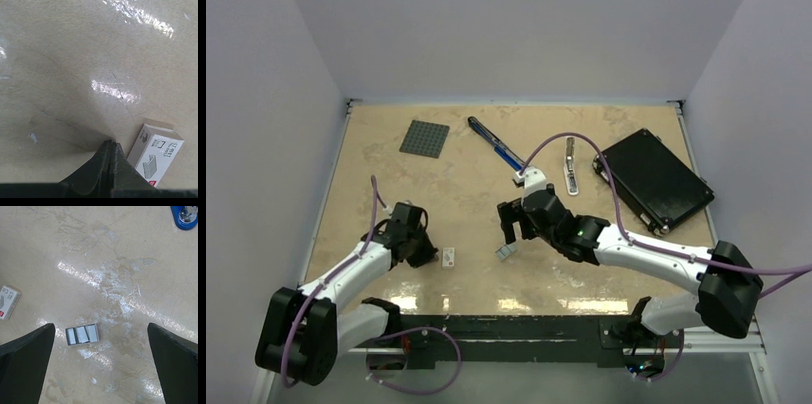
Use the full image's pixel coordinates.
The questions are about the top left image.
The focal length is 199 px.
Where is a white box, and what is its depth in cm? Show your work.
Location: (156, 153)
Opposite edges: (135, 140), (170, 163)
Apparent size = √((170 - 135)² + (163 - 140)²) = 42 px
Real size ≈ 3.4 cm
Depth = focal length × real size / apparent size = 199 × 3.4 / 42 = 16.1 cm
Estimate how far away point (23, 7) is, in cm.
9.4
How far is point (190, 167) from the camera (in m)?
0.20
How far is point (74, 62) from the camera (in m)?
0.11
